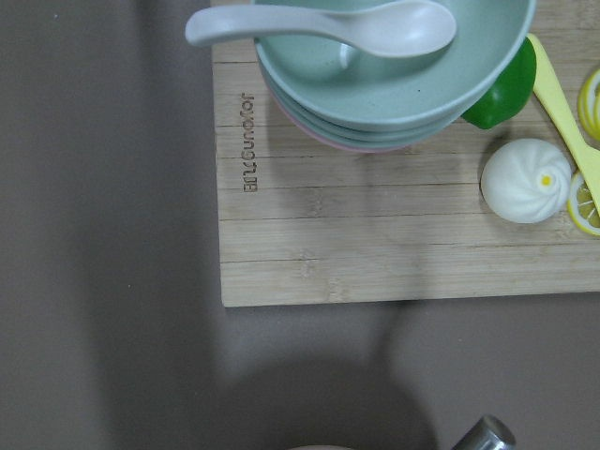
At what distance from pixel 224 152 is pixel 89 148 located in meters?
0.100

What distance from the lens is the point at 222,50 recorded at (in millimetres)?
304

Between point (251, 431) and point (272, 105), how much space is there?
245 millimetres

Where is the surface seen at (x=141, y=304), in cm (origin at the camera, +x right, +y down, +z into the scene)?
(-11.9, 6.0, 32.3)

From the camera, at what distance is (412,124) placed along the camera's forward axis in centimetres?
20.0

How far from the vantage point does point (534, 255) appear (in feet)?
1.064

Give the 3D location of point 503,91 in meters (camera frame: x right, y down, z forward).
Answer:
(0.126, -0.082, 0.270)

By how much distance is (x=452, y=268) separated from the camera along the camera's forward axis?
322mm

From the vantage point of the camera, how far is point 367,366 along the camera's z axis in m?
0.332

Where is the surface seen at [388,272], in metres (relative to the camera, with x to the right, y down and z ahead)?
(0.064, 0.036, 0.319)

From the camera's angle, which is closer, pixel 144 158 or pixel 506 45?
pixel 506 45

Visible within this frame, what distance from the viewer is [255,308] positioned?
0.327 metres

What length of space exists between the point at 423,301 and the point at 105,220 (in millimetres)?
245

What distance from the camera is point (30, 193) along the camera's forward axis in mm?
316

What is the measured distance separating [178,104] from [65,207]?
0.369 feet

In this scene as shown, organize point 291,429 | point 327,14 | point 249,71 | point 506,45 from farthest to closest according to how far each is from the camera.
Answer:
1. point 291,429
2. point 249,71
3. point 327,14
4. point 506,45

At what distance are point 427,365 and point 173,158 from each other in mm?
247

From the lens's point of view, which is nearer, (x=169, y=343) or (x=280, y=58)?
(x=280, y=58)

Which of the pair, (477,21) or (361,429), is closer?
(477,21)

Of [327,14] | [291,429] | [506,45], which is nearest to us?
[506,45]

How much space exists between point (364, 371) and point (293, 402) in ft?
0.193

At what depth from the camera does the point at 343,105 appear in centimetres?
24.6

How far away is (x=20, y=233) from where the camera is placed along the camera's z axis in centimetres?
31.8
